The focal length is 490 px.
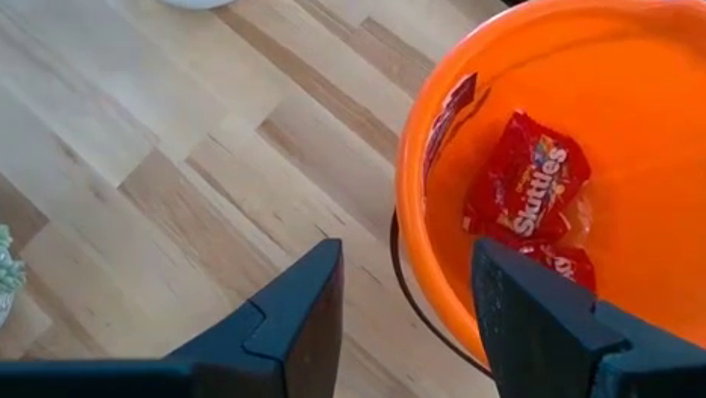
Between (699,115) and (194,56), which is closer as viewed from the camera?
(699,115)

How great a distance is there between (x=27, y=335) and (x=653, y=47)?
394 millimetres

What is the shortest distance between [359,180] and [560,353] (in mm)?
265

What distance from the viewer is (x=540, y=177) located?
0.976 feet

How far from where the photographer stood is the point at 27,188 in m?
0.336

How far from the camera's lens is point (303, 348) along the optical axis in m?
0.067

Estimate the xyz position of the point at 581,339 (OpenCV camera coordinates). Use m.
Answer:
(0.030, 0.018, 0.063)

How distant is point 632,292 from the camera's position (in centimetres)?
25.8

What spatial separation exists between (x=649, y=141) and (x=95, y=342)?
0.354 meters

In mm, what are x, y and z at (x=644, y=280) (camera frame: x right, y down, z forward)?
(155, 43, 256)

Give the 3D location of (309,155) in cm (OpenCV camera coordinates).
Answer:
(-2.9, -3.0, 33.2)

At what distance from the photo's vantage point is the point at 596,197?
301 millimetres

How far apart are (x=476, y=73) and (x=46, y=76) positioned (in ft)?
0.988

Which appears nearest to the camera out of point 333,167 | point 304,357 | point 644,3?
point 304,357

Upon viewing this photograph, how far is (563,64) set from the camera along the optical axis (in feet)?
0.771

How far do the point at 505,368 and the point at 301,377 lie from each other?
4.0cm

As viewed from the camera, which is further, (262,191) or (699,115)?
(262,191)

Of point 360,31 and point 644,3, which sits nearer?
point 644,3

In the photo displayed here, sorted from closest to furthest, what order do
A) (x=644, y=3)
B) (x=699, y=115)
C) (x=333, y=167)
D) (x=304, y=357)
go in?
(x=304, y=357)
(x=644, y=3)
(x=699, y=115)
(x=333, y=167)

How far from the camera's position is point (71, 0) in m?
0.350

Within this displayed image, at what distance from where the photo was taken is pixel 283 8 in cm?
34.4

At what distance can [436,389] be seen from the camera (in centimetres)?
31.4

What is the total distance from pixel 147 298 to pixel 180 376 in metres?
0.319
